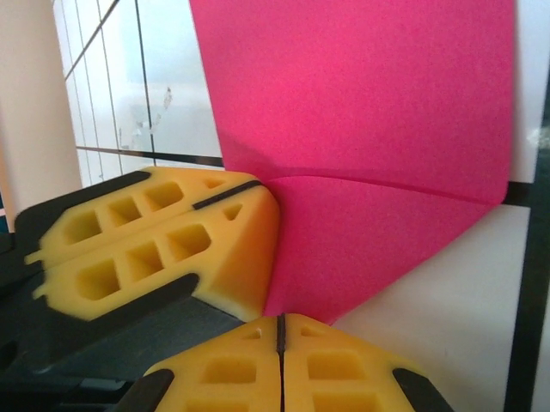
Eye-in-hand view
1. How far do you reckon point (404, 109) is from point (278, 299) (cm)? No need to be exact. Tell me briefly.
Around 6 cm.
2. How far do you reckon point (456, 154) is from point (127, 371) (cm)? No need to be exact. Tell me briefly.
Around 9 cm.
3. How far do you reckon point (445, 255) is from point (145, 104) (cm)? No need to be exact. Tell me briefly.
Around 19 cm.
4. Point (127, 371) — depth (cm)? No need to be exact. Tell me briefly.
8 cm, roughly.
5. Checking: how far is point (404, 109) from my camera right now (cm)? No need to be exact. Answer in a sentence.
It's roughly 7 cm from the lens.
